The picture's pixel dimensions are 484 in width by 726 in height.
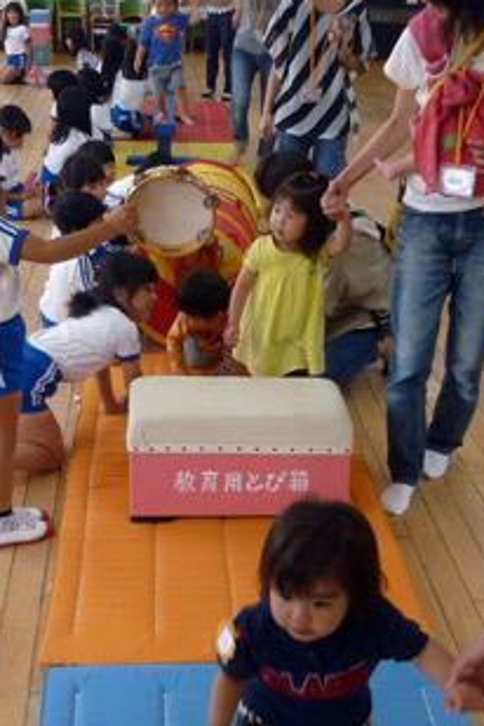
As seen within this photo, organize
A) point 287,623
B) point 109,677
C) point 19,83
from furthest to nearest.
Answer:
1. point 19,83
2. point 109,677
3. point 287,623

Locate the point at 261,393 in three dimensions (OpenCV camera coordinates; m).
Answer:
(0.06, 0.10, 3.21)

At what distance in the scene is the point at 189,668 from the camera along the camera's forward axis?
2448 millimetres

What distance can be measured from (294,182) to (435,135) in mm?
712

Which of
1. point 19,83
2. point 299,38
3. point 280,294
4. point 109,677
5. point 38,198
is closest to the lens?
point 109,677

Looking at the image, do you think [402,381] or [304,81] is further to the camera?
[304,81]

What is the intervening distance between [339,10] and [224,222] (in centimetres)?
118

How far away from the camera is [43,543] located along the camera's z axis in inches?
122

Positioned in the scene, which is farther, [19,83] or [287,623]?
[19,83]

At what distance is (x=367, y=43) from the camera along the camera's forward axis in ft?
17.2

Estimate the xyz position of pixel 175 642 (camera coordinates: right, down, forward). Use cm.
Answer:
(-18, 75, 256)

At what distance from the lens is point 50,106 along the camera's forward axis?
34.0ft

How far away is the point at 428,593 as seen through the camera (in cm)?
291

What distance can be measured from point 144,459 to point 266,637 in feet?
4.71

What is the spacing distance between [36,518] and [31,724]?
899 millimetres

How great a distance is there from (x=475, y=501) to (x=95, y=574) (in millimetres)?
1409

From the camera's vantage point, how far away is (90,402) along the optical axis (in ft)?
13.1

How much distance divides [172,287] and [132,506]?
1.57 meters

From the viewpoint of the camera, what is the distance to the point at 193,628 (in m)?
2.63

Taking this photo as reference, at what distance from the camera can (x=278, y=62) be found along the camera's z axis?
524 centimetres

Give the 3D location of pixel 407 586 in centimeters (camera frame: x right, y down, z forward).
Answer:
(49, 66, 286)

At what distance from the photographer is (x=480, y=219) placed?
300 centimetres

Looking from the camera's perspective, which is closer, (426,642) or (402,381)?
(426,642)
